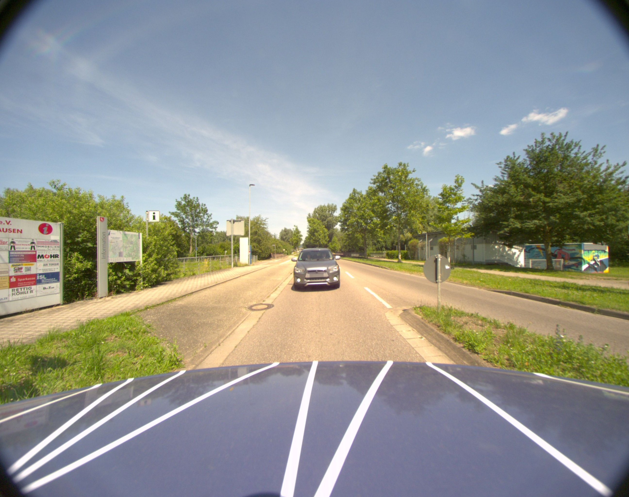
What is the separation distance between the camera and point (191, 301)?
23.5 feet

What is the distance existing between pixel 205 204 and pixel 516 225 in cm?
4949

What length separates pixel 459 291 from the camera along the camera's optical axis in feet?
29.0

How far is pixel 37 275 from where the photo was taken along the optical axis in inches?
203

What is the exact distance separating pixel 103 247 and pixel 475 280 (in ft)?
50.2

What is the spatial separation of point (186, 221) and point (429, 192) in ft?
151

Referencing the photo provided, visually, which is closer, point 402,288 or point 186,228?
point 402,288

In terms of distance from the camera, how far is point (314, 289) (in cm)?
915

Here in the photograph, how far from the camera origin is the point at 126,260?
740cm

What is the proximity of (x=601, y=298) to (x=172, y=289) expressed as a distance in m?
15.2

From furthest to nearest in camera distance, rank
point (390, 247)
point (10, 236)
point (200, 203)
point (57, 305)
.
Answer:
1. point (390, 247)
2. point (200, 203)
3. point (57, 305)
4. point (10, 236)

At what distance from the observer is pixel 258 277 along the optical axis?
12957mm

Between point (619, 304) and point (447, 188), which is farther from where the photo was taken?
point (447, 188)

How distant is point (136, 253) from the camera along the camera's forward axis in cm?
780

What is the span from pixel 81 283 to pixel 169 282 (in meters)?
3.74

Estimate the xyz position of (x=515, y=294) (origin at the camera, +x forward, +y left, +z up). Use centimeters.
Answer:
(752, -681, -148)

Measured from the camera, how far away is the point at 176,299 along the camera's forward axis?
7.15 m

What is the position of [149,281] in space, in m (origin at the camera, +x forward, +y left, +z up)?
(8.14, 6.11, -1.11)

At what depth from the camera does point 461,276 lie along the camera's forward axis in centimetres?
1337

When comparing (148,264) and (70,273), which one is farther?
(148,264)

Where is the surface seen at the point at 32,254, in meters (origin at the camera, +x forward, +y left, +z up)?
(5.07, 6.51, -0.09)

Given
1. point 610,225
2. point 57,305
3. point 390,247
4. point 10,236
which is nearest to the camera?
point 10,236

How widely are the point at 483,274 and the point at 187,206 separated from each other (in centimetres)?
4661
